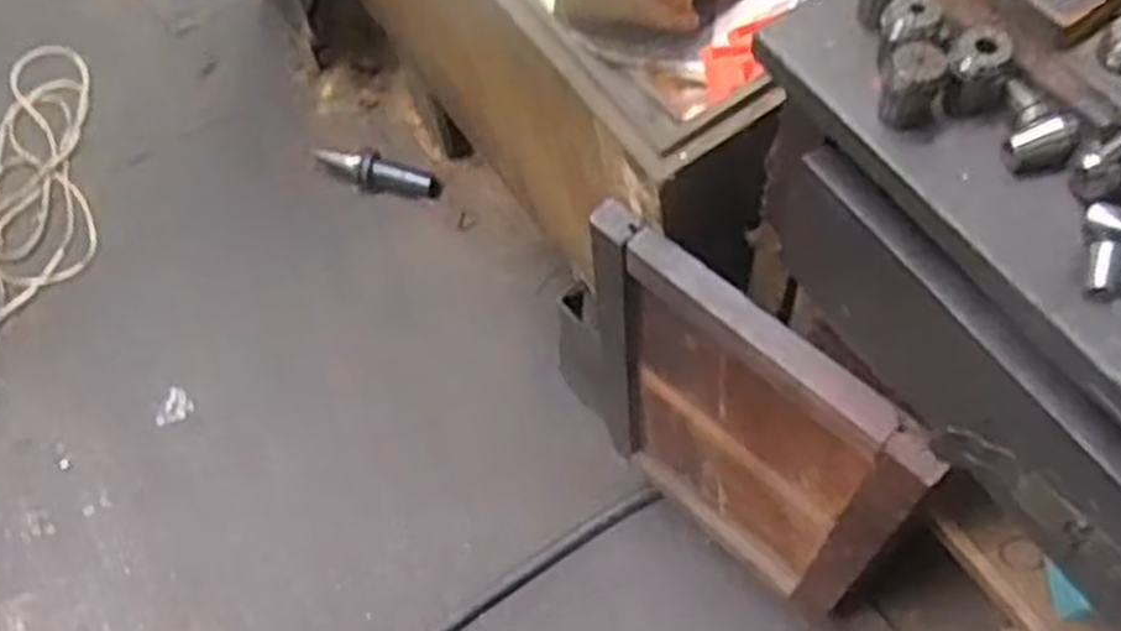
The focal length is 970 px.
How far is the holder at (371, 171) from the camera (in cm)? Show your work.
Edge pixels: (318, 164), (441, 180)
Physical span ≈ 19.5 cm
Span in pixels = √((441 - 318)² + (180 - 164)²) = 124 px
Depth = focal length × physical span / span in pixels = 970 × 19.5 / 124 = 152.5 cm
